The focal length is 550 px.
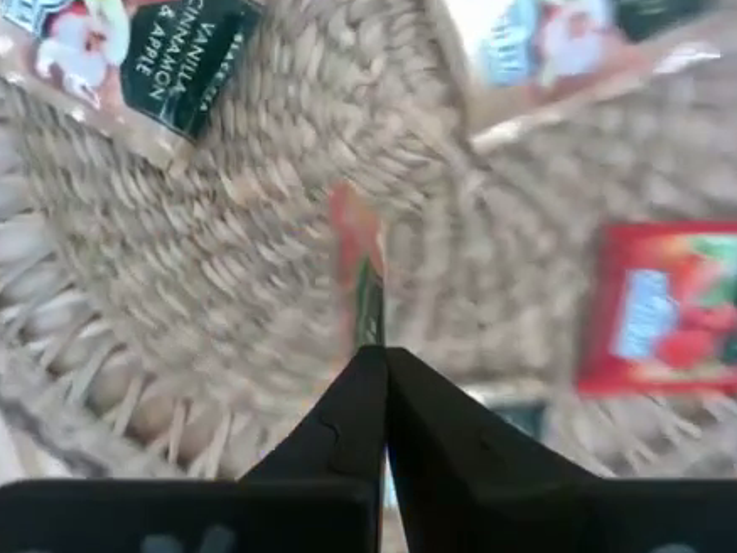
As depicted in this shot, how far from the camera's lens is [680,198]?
0.181 meters

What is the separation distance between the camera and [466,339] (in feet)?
0.636

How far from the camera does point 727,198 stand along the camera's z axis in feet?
0.595

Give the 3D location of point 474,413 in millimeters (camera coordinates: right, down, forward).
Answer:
(14, 19, 76)

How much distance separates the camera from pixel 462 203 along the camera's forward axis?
0.177 m

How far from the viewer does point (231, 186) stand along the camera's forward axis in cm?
17.1

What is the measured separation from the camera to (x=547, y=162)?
17.3 cm

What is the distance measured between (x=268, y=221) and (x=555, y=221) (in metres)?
0.093

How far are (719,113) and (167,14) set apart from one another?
0.541 feet

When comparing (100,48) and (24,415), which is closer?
(100,48)

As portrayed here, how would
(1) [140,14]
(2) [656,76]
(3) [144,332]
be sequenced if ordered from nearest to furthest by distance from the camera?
(1) [140,14] < (2) [656,76] < (3) [144,332]

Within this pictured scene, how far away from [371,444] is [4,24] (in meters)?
0.158

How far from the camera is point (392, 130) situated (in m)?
0.167

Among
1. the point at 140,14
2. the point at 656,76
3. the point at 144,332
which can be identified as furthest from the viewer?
the point at 144,332

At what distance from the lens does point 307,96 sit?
0.162 meters

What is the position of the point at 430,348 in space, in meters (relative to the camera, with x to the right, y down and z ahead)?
(0.021, 0.025, 0.195)

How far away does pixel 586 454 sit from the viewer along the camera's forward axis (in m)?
0.215

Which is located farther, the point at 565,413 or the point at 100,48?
the point at 565,413

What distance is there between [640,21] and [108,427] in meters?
0.222

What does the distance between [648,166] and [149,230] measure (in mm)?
160

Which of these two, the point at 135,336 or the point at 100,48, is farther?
the point at 135,336

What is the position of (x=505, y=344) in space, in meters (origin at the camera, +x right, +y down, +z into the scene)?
(0.047, 0.024, 0.195)

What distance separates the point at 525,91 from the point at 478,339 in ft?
0.272
